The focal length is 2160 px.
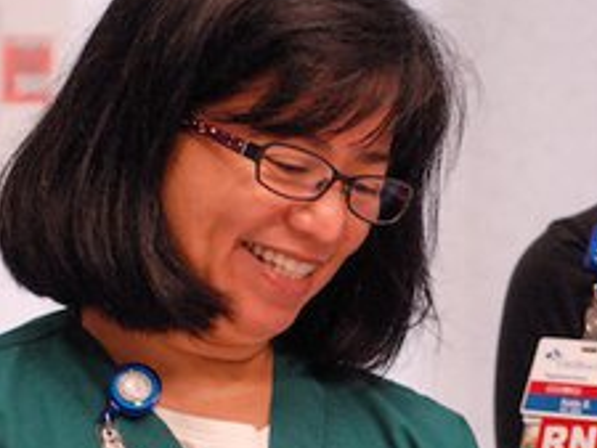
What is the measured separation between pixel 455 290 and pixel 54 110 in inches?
108

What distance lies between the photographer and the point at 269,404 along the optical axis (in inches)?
58.9

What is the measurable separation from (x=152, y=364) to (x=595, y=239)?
0.50 metres

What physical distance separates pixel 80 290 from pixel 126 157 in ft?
0.30

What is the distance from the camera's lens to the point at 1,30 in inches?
108

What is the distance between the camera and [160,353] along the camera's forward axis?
1.46 m

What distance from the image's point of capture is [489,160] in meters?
4.14

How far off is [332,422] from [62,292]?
0.21 meters

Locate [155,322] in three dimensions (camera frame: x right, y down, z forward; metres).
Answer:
(-0.09, 0.06, 1.41)

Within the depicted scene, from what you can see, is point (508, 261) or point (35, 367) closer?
point (35, 367)

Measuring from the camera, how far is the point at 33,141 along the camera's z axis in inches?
57.1

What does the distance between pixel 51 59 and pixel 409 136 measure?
1.37 meters

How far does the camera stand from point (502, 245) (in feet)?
13.5

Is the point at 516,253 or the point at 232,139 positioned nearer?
the point at 232,139

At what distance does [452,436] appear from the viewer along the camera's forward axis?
152cm

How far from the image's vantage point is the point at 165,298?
1.39 meters

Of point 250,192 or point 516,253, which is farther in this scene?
point 516,253

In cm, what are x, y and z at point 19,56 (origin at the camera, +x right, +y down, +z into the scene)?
(-35, -21, 276)

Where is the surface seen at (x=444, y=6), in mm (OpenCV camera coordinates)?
(277, -413, 4103)

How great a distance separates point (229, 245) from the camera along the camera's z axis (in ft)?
4.64

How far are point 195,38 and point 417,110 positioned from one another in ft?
0.59
